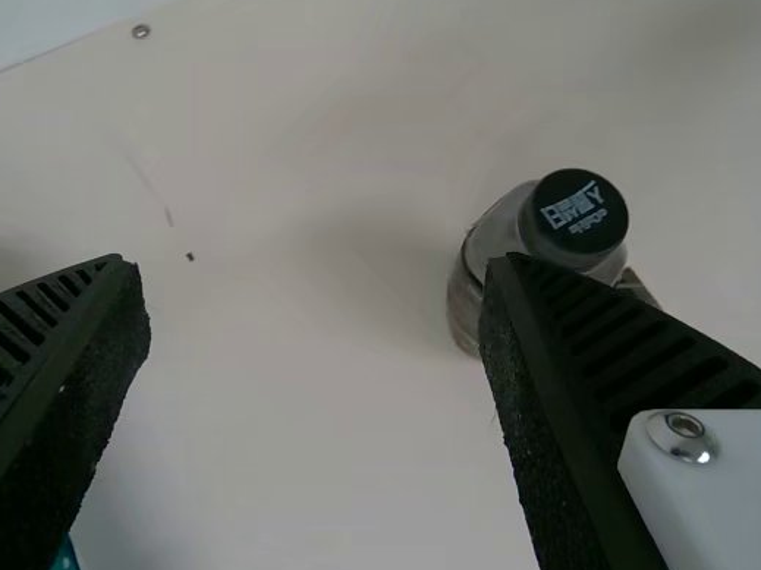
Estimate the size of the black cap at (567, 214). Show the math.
True span ≈ 4.0 cm
Edge pixels: (524, 214), (628, 214)
Apparent span = 628 - 524 = 104 px
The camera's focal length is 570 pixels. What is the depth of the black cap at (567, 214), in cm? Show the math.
Distance from the camera = focal length · true span / apparent span = 570 · 4.0 / 104 = 21.9 cm
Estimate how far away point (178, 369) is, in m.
0.36
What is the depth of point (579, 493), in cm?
6.6
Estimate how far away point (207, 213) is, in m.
0.41
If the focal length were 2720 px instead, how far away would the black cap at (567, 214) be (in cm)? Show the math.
Distance from the camera = focal length · true span / apparent span = 2720 · 4.0 / 104 = 104.6 cm
